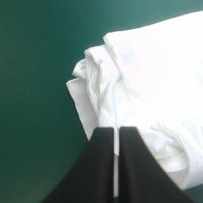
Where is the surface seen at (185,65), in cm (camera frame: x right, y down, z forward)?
(8.6, -3.6, 35.4)

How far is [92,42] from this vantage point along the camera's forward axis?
418 mm

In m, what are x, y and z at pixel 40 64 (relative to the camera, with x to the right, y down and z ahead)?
(-0.074, -0.046, 0.430)

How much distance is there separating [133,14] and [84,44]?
69 millimetres

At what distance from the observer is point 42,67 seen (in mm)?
429

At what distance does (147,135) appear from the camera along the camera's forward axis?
320mm

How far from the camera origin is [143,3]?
0.412 m

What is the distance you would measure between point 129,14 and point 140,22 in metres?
0.017

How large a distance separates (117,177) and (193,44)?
27.1 centimetres

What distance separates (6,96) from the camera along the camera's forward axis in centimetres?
43.3

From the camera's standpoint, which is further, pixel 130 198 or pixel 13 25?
pixel 13 25

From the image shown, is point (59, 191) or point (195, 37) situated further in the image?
point (195, 37)

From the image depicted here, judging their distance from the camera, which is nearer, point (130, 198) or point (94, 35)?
point (130, 198)

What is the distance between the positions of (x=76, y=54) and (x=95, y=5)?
6.6 cm

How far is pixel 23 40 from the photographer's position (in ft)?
1.448

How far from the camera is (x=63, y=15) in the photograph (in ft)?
1.423

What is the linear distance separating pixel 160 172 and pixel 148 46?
286mm

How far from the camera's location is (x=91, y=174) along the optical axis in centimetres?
8.8

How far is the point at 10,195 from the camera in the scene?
1.350 feet

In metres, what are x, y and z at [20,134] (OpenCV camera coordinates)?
(-0.094, 0.038, 0.421)

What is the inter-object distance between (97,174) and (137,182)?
10 mm
